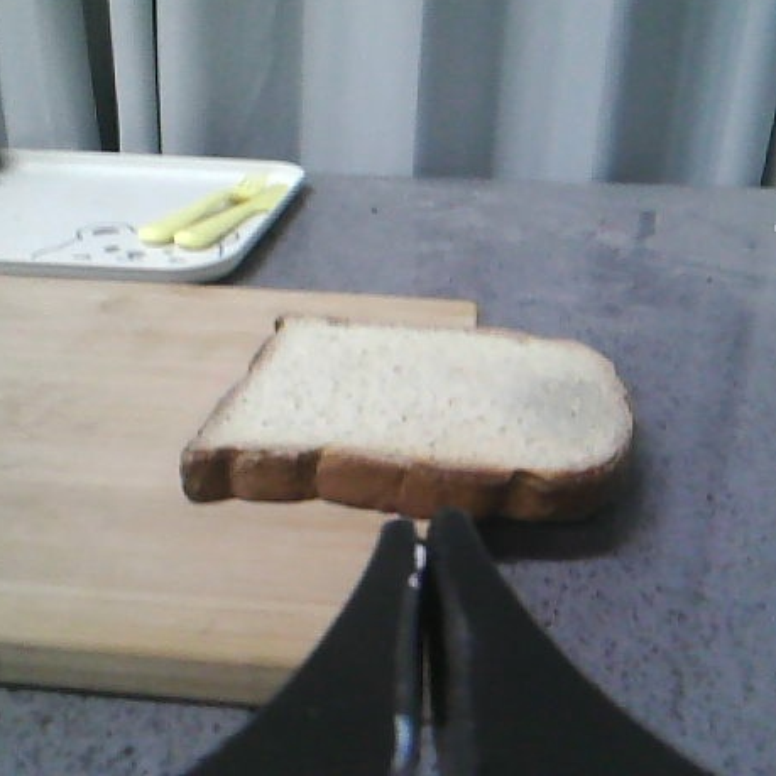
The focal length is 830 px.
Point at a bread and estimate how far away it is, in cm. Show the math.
Location: (484, 421)
Edge pixels: (215, 408), (632, 433)
Apparent span = sqrt((632 - 215)^2 + (433 - 408)^2) = 418 px
Actual span ≈ 13.8 cm
Distance = focal length * actual span / apparent span = 830 * 13.8 / 418 = 27.4 cm
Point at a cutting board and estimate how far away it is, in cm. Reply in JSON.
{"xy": [48, 555], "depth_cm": 23.4}
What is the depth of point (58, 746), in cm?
19.8
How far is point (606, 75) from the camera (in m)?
0.707
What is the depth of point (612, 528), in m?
0.278
